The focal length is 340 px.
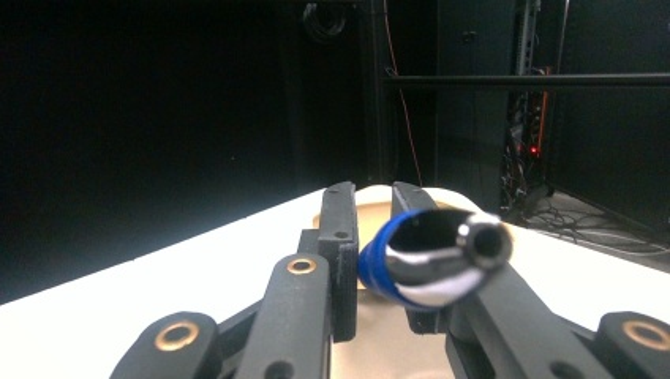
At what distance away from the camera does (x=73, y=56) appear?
846 mm

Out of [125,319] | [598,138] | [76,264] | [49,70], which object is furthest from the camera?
[598,138]

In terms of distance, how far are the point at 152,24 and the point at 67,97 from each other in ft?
0.953

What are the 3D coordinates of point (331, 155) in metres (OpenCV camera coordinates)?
(-0.017, -0.140, 1.421)

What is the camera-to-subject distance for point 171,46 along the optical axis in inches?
38.40

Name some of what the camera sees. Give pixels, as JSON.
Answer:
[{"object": "pen", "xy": [430, 261]}]

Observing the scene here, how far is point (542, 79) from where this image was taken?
884 mm

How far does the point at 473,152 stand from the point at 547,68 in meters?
0.675

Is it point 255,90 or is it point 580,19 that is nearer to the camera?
point 255,90

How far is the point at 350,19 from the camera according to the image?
130.0 centimetres

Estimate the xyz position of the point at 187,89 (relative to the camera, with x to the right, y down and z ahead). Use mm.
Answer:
(-445, -302, 1030)

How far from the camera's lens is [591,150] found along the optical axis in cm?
156.1

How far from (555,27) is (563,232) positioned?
37.86 inches

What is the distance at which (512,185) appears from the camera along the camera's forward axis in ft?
5.340

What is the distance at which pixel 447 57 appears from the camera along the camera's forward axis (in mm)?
1399

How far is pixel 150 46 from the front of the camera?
3.098 ft

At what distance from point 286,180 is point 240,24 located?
1.825 feet

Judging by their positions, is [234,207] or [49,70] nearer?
[49,70]
